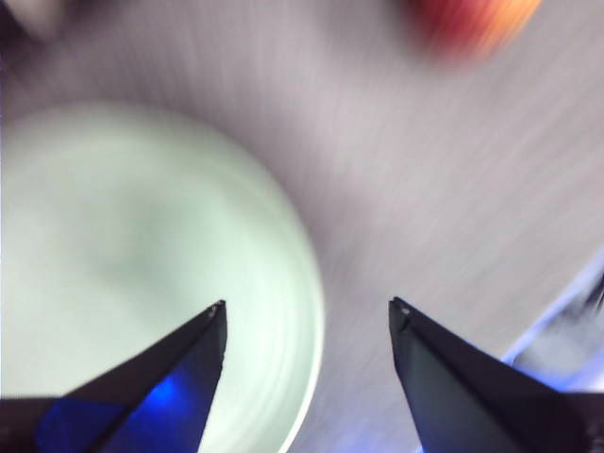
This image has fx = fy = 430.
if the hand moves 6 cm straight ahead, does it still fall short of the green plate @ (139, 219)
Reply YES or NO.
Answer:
YES.
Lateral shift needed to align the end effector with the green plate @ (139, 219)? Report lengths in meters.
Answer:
Left by 0.090 m.
